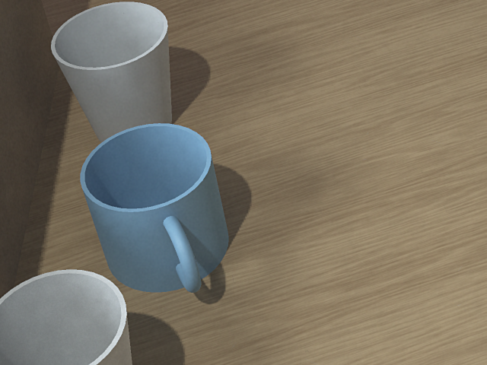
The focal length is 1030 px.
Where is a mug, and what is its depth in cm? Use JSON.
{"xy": [156, 230], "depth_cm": 66.8}
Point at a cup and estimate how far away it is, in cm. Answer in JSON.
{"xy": [123, 83], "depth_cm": 77.2}
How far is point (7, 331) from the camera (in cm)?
60.6
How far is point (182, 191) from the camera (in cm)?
75.8
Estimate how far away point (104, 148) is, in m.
0.714
